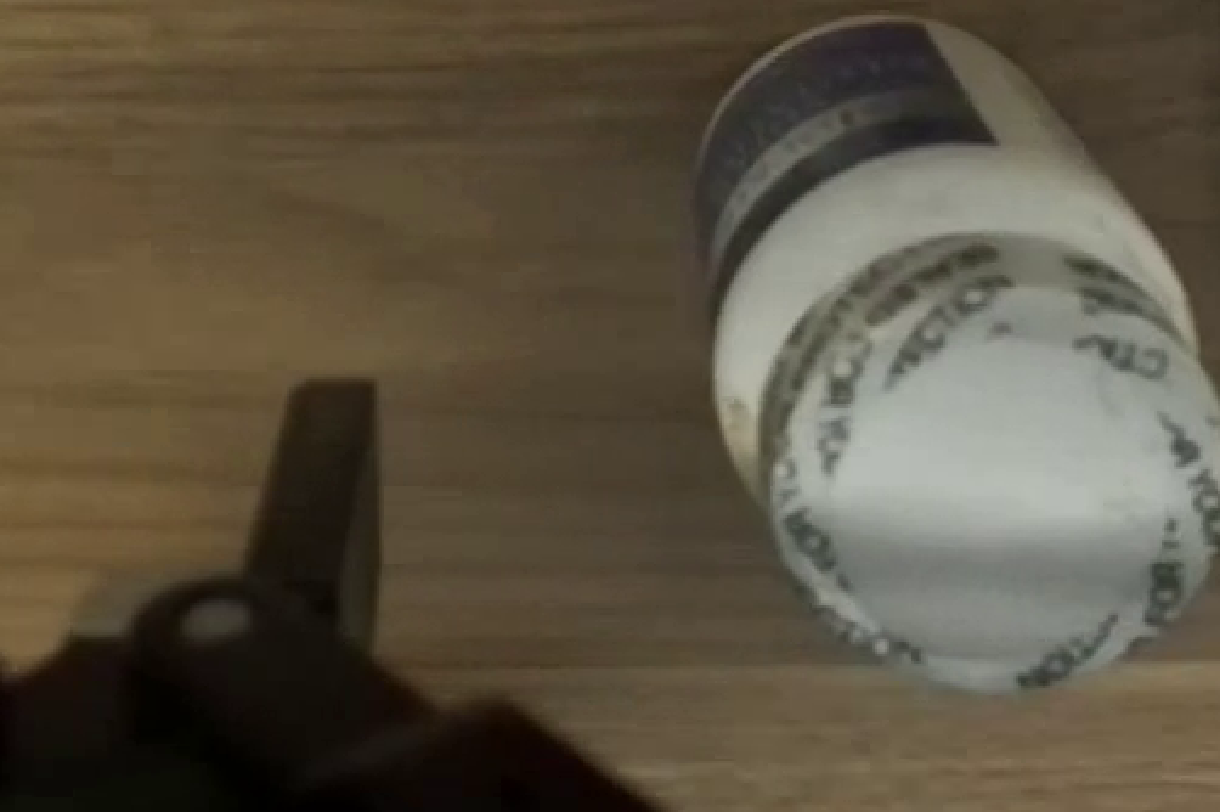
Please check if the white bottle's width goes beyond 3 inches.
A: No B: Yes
A
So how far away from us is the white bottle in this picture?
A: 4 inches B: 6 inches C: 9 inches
B
